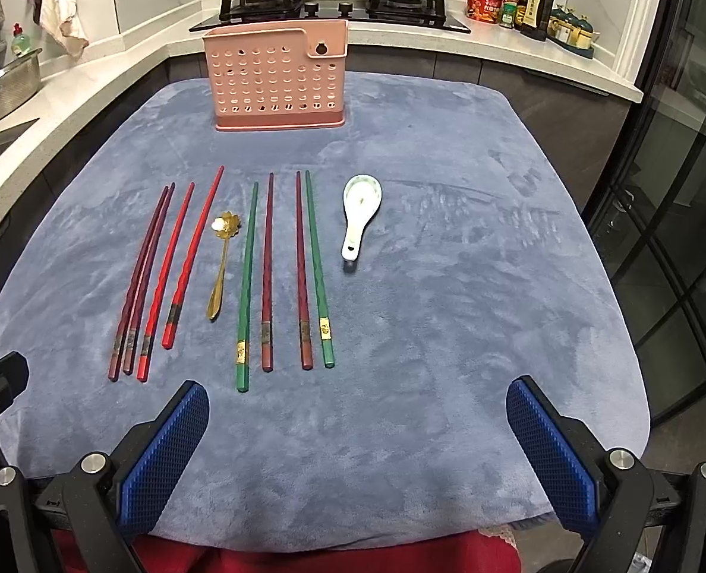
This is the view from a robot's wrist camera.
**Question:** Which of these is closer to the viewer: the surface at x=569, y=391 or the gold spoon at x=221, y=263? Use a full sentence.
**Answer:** Of the two, the surface at x=569, y=391 and the gold spoon at x=221, y=263, the one nearest the camera is the surface at x=569, y=391.

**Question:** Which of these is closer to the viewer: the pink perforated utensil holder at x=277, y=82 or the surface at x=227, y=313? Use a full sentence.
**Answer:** Of the two, the pink perforated utensil holder at x=277, y=82 and the surface at x=227, y=313, the one nearest the camera is the surface at x=227, y=313.

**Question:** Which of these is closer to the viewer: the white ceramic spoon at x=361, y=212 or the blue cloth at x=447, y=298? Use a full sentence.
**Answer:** Of the two, the white ceramic spoon at x=361, y=212 and the blue cloth at x=447, y=298, the one nearest the camera is the blue cloth.

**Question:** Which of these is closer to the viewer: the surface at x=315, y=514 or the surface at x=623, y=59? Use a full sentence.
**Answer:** Of the two, the surface at x=315, y=514 and the surface at x=623, y=59, the one nearest the camera is the surface at x=315, y=514.

